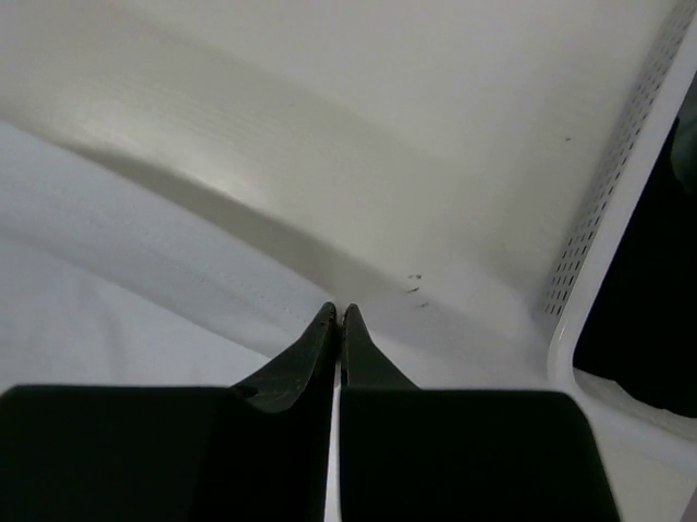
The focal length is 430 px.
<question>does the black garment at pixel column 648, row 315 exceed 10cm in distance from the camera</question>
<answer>Yep</answer>
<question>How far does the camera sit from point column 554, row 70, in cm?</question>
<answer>I'd estimate 33.1cm.</answer>
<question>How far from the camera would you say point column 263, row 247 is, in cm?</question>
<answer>Its depth is about 31.5cm.</answer>
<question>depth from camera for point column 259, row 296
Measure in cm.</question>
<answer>Depth: 30.8cm.</answer>
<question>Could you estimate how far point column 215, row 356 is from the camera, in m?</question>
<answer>0.315m or so.</answer>
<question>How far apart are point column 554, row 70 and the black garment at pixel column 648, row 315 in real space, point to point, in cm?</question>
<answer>They're about 20.0cm apart.</answer>
